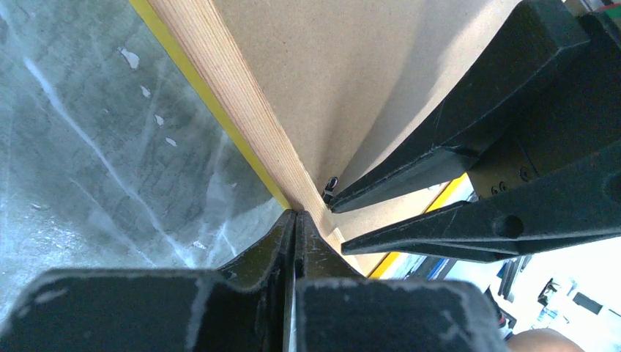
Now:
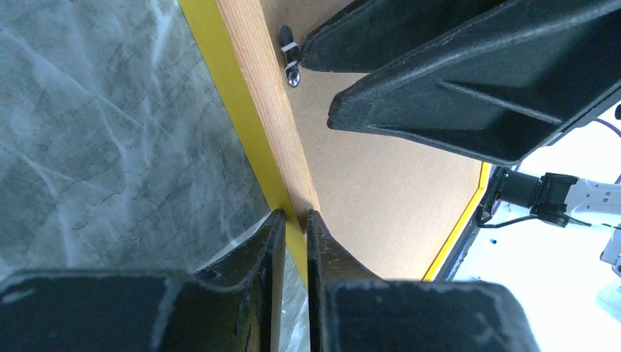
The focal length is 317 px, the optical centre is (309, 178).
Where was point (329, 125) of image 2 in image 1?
moved
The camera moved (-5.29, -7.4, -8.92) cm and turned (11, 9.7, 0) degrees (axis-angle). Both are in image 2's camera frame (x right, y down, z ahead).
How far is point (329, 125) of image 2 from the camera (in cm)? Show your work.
Match in image 1: it moved, so can't triangulate
Estimated depth ≈ 10.3 cm
